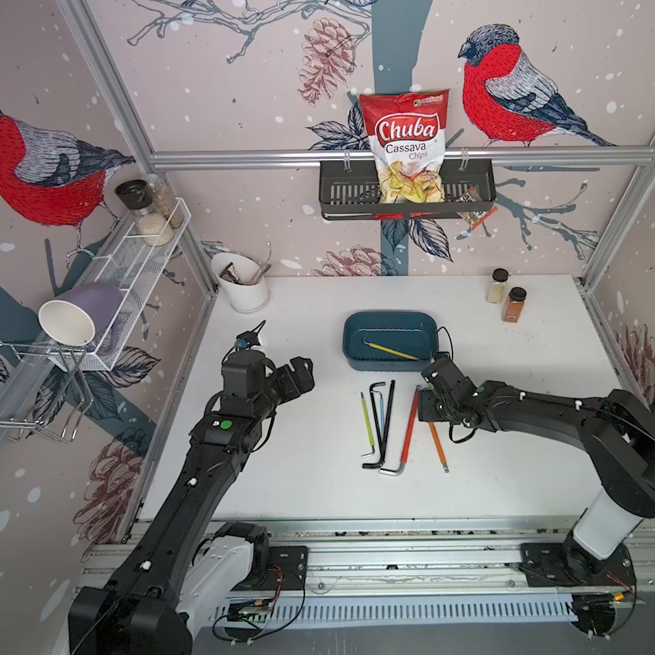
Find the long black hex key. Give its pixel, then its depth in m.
(392, 383), 1.003 m
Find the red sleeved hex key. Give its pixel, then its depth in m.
(408, 437), 0.913 m
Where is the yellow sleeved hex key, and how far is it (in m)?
(363, 335), 1.092 m
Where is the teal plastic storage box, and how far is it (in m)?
(370, 339), 1.098 m
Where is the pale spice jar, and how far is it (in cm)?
(496, 293), 115.9 cm
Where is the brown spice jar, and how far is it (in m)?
(512, 313), 1.101 m
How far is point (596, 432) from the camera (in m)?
0.480
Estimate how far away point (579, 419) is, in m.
0.511
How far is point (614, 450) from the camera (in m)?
0.467
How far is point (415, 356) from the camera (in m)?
1.049
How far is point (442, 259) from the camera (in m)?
1.242
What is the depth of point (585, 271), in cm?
125.1
